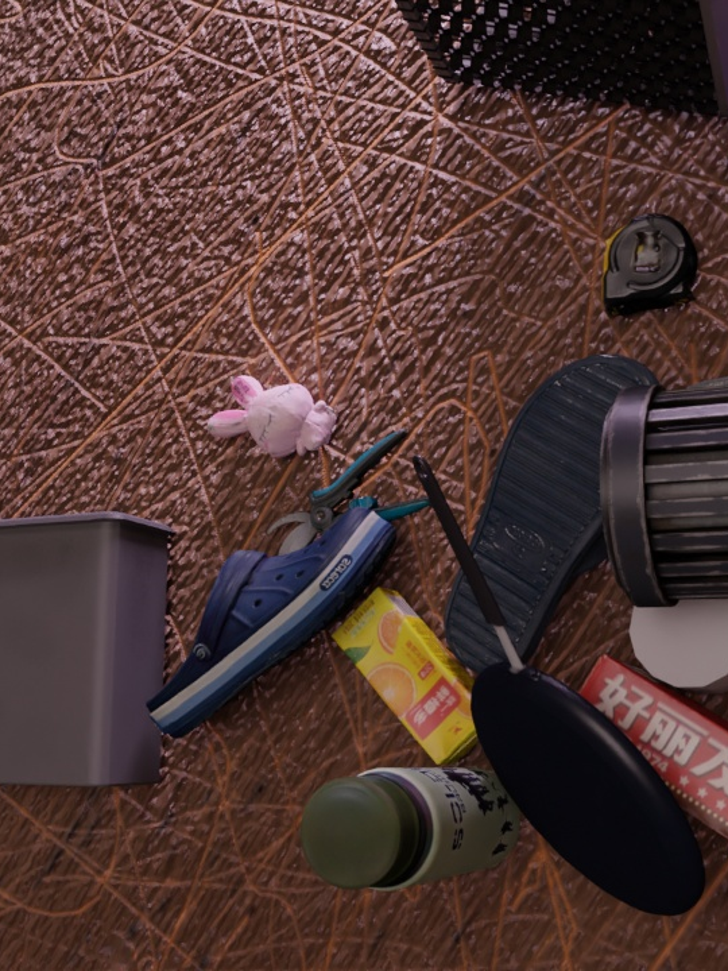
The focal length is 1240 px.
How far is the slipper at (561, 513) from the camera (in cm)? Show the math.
Edges: (604, 354), (497, 664)
True span across the view: about 24.2 cm
Span in pixels = sqrt((604 - 497)^2 + (664 - 354)^2) = 328 px
Distance from the camera = focal length * true span / span in pixels = 1240 * 24.2 / 328 = 91.5 cm
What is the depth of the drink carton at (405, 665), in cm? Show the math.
Edges: (356, 606), (473, 747)
True span across the view: about 14.0 cm
Span in pixels = sqrt((473 - 356)^2 + (747 - 606)^2) = 183 px
Distance from the camera = focal length * true span / span in pixels = 1240 * 14.0 / 183 = 94.9 cm
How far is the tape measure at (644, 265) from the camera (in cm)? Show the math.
Edges: (649, 213), (649, 310)
True span across the view: about 7.4 cm
Span in pixels = 310 - 213 = 97 px
Distance from the camera = focal length * true span / span in pixels = 1240 * 7.4 / 97 = 94.6 cm
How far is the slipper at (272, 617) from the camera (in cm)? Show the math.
Edges: (148, 707), (391, 521)
True span across the view: about 24.1 cm
Span in pixels = sqrt((391 - 148)^2 + (707 - 521)^2) = 306 px
Distance from the camera = focal length * true span / span in pixels = 1240 * 24.1 / 306 = 97.7 cm
